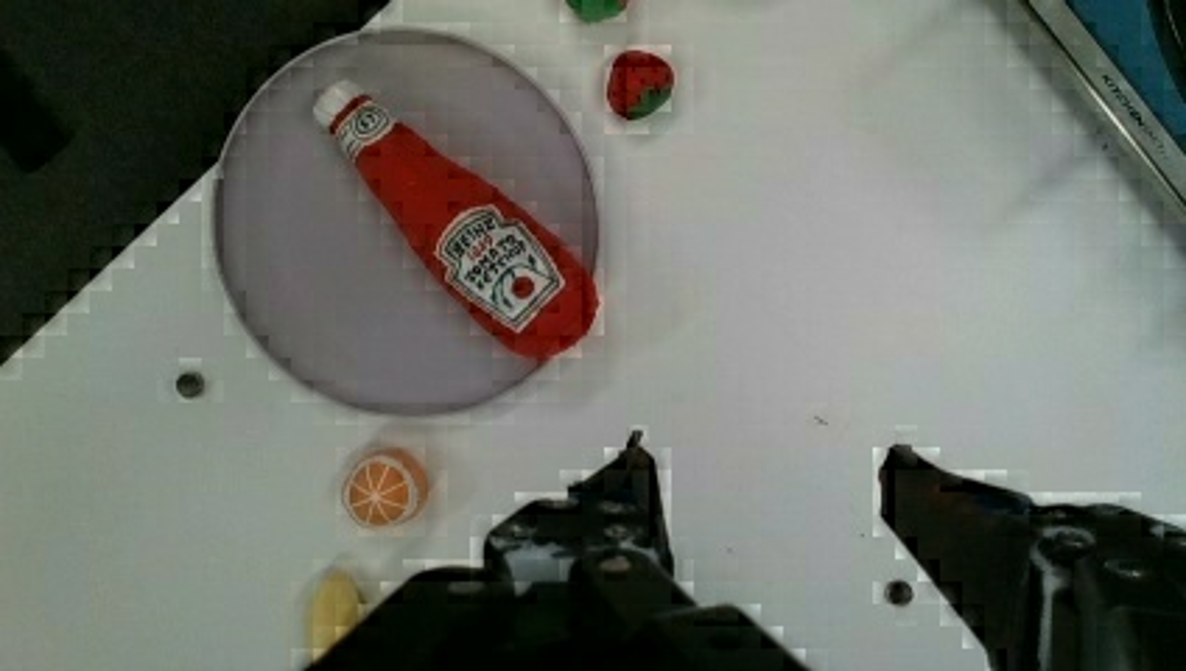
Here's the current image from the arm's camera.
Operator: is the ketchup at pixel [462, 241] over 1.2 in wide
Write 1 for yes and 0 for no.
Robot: 1
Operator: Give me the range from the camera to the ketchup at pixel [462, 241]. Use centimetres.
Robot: 49.6
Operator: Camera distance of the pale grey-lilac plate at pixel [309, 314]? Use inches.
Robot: 21.2
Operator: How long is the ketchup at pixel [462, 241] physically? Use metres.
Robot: 0.211
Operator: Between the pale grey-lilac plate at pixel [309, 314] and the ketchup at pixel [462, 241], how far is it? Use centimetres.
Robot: 11.8
